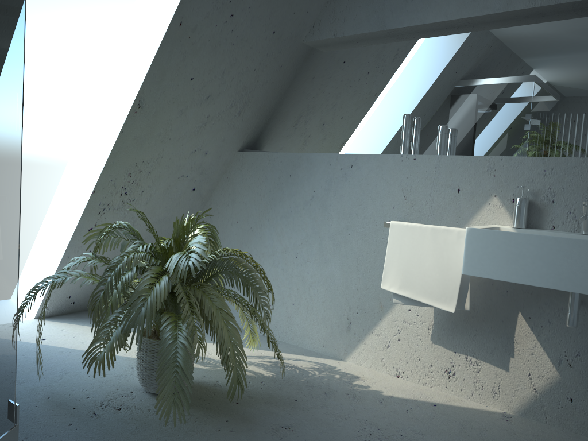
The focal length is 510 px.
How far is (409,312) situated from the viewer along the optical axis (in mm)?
2763

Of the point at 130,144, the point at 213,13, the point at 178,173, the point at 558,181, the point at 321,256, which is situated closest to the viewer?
the point at 558,181

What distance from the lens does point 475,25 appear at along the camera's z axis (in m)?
2.64

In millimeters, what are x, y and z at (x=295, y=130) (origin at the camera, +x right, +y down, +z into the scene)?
(10, -600, 3379)

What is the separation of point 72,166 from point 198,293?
4.78ft

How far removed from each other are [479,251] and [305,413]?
3.45 feet

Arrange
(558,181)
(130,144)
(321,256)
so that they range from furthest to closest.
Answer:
(321,256), (130,144), (558,181)

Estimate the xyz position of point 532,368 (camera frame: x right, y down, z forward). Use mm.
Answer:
(1113, 692, 2382)

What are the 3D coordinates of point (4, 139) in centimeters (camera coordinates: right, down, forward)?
(-62, -17, 108)

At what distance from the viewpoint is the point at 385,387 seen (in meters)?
2.66

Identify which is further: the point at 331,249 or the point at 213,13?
the point at 331,249

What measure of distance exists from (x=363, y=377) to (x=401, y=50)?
184 cm

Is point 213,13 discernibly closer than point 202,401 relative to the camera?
No

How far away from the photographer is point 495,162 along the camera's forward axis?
247 cm

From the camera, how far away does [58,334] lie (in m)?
3.17

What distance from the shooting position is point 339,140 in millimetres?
3166

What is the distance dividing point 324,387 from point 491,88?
1748 mm

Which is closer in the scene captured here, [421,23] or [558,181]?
[558,181]

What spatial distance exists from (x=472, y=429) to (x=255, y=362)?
1.21 metres

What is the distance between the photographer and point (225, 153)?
11.4 feet

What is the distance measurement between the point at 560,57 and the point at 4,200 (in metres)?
2.39

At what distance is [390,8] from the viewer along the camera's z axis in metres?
2.81

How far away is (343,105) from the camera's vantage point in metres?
3.15
